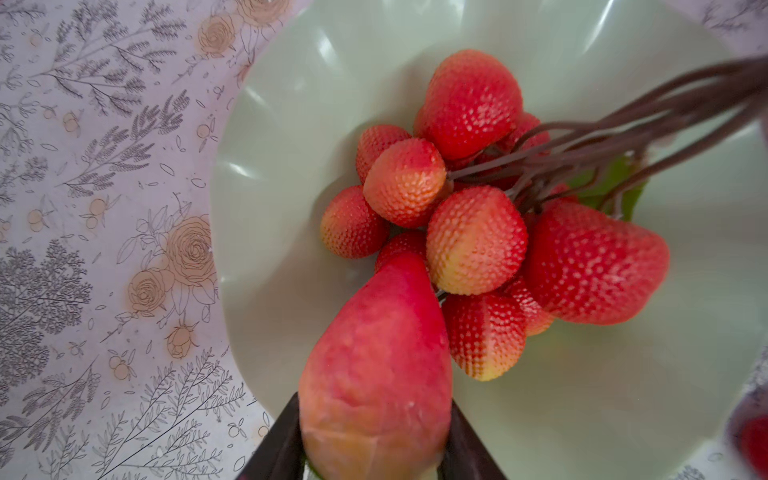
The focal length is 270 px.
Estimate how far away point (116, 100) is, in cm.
19.4
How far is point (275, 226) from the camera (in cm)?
13.7
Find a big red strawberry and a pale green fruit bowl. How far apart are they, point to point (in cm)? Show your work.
Big red strawberry: pixel (473, 104), depth ≈ 10.9 cm
Pale green fruit bowl: pixel (609, 402), depth ≈ 11.7 cm
Difference in the image plane ≈ 13.3 cm
Depth difference = 11.7 − 10.9 = 0.8 cm
Total distance = √(difference in the image plane² + depth difference²) = √(13.3² + 0.8²) = 13.3 cm
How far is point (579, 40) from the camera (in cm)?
12.0
